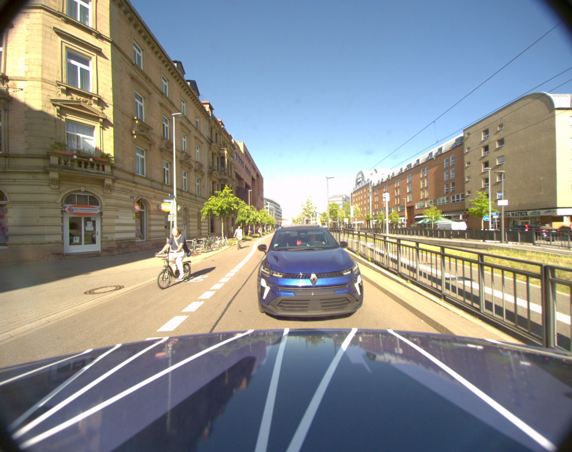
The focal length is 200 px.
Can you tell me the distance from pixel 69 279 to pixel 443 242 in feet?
68.9

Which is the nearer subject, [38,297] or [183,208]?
[38,297]

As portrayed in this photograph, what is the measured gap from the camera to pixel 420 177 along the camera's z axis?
5222cm

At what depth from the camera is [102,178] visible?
426 inches

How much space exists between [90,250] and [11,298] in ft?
23.5

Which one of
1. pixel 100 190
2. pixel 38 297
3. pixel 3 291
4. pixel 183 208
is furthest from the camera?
pixel 183 208

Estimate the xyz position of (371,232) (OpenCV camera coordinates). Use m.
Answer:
(14.57, 0.73, 34.73)

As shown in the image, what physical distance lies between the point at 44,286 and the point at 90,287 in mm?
1758

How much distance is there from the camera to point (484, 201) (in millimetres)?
27536

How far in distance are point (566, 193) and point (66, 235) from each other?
49.2 m

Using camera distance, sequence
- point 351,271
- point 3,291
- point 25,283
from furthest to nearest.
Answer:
point 25,283 > point 3,291 > point 351,271

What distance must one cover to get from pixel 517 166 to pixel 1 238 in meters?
52.7

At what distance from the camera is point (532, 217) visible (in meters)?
28.8

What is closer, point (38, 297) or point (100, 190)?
point (38, 297)

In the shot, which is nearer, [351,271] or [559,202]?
[351,271]

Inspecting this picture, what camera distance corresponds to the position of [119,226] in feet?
40.2

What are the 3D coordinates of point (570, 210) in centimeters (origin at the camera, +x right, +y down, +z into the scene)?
(3571, -225, 2533)

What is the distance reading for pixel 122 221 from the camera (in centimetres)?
1250

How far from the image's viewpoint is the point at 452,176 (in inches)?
1665

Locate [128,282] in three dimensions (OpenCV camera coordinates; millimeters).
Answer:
(-5221, 1794, 6631)

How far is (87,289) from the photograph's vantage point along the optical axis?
235 inches

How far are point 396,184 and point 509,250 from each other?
60575 millimetres

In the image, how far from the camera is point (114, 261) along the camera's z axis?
10.8 metres
